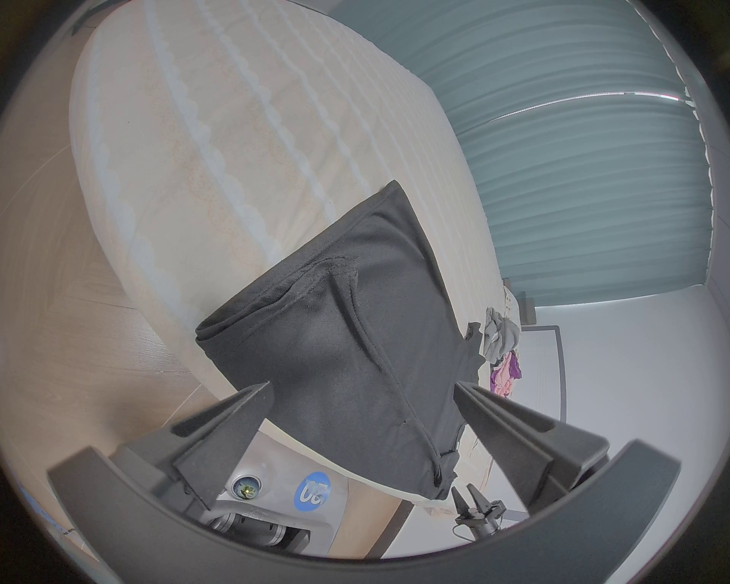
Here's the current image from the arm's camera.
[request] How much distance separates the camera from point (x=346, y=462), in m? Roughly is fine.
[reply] 0.17 m
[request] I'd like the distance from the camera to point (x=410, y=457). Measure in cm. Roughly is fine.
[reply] 24 cm
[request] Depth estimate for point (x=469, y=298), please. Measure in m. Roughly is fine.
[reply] 0.51 m
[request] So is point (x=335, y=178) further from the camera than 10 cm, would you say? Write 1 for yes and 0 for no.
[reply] 1
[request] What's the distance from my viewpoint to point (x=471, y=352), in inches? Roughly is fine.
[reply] 18 in
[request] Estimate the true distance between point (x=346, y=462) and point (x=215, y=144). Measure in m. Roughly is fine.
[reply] 0.31 m
